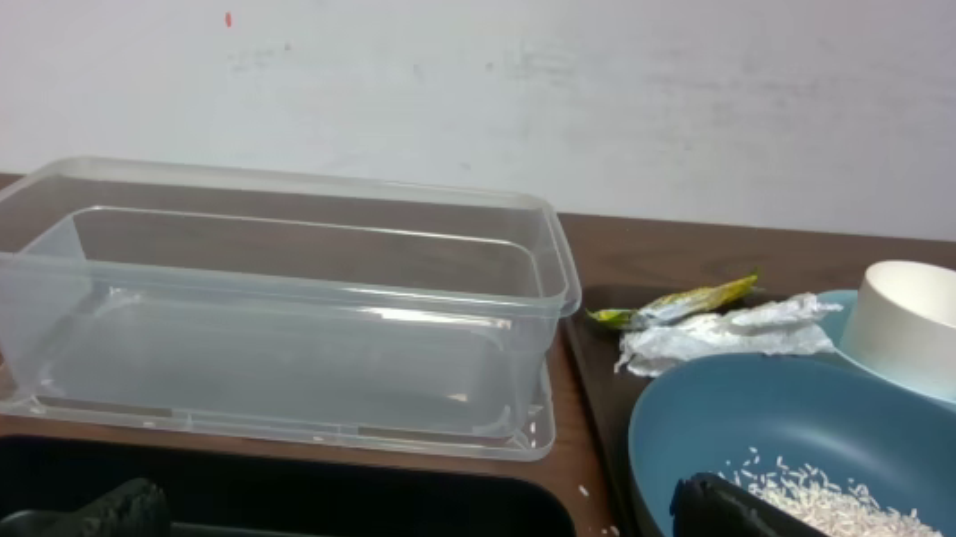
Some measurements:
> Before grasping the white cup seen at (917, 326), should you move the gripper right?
yes
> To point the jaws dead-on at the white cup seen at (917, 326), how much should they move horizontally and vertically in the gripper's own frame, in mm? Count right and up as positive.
(264, -73)
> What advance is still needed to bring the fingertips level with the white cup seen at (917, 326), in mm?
197
